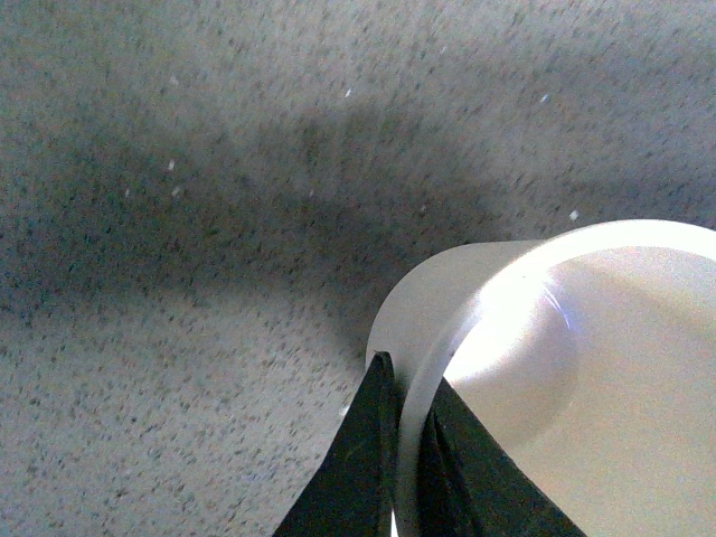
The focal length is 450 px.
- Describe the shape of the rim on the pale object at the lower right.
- The rim is rounded and curves like part of a circle.
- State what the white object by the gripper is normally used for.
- Holding drinks
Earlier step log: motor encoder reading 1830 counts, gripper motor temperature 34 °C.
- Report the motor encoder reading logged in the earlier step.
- 1830 counts
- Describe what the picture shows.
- A black gripper is at the edge of a white cup-like container resting on a dark grey speckled surface.
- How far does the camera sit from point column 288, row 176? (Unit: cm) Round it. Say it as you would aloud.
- twenty centimetres
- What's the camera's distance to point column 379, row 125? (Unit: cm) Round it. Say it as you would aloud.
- twenty centimetres
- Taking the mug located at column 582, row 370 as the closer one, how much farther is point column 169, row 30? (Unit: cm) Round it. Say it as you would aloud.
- three centimetres
